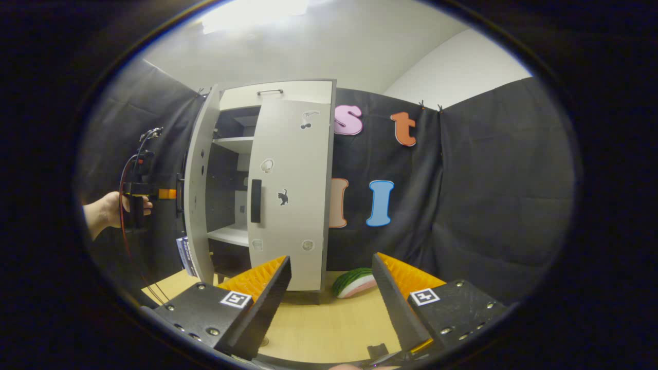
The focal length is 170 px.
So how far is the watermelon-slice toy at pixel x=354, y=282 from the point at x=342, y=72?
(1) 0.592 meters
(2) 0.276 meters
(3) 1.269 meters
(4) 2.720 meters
(4) 2.720 meters
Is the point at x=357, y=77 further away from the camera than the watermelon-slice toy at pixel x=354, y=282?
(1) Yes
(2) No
(1) Yes
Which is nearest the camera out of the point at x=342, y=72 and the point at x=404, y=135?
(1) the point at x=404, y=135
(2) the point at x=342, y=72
(1) the point at x=404, y=135
